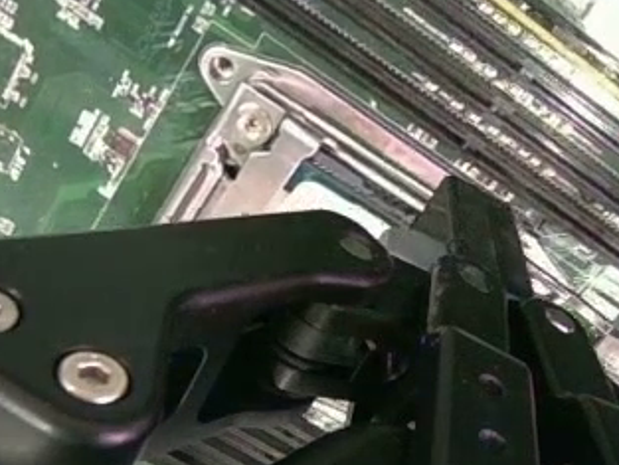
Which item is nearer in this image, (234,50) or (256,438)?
(234,50)

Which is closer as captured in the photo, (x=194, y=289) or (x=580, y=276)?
(x=194, y=289)

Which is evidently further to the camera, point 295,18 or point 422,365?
point 295,18

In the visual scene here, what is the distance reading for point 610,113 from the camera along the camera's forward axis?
0.558 ft

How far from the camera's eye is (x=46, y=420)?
6.8 cm

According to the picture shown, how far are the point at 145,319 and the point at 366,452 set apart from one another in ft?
0.09

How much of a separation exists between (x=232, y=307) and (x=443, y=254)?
48 millimetres

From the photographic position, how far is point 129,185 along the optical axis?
7.83 inches

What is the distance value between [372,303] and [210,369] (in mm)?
25

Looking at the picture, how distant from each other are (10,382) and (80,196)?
0.454 feet

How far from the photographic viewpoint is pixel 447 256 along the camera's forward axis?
0.12m

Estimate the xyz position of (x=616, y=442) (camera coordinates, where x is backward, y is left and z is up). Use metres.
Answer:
(-0.088, -0.036, -0.025)

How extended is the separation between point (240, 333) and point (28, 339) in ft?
0.10

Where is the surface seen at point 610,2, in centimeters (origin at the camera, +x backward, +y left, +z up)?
(-16.1, -6.4, 4.9)

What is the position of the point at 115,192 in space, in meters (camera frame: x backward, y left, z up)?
(-0.200, 0.047, 0.009)

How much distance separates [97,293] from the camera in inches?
3.29

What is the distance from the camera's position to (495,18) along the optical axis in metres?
0.17

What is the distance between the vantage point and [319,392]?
0.11 meters

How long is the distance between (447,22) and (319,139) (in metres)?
0.04

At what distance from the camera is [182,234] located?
0.10 metres

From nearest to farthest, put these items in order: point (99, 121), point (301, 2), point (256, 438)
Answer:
1. point (301, 2)
2. point (99, 121)
3. point (256, 438)

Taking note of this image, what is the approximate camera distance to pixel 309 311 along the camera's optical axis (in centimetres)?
10.6

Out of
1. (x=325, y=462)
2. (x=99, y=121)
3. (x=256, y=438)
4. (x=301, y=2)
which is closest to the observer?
(x=325, y=462)
